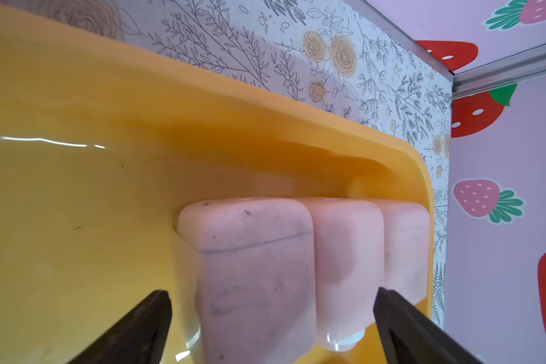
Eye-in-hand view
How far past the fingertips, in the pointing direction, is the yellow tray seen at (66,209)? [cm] 3.3 cm
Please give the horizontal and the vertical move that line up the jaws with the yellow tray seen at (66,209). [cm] left: 10.9 cm; up: 2.4 cm
